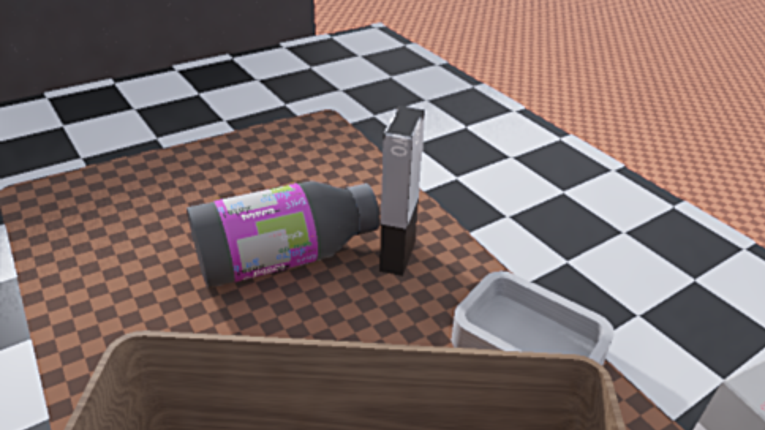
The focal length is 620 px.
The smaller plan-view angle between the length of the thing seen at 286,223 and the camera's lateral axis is 24 deg.
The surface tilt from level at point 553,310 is 87 deg.
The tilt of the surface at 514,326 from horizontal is 0 deg.
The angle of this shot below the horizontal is 37 deg.
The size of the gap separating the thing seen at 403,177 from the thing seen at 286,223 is 0.5 centimetres.
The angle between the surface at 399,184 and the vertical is 0 deg.
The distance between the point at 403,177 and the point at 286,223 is 7.1 centimetres.
